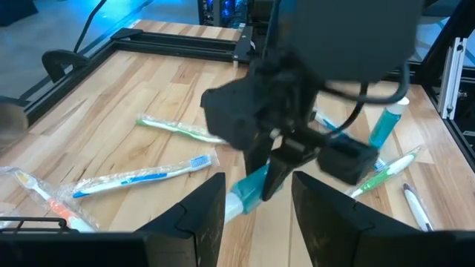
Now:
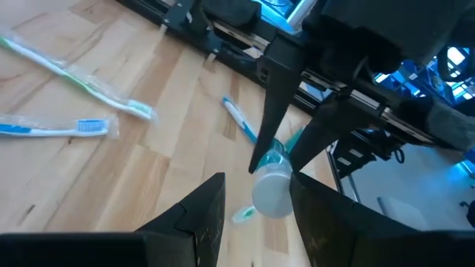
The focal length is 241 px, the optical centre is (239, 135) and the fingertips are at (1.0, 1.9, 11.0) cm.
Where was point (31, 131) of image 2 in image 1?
[167, 174]
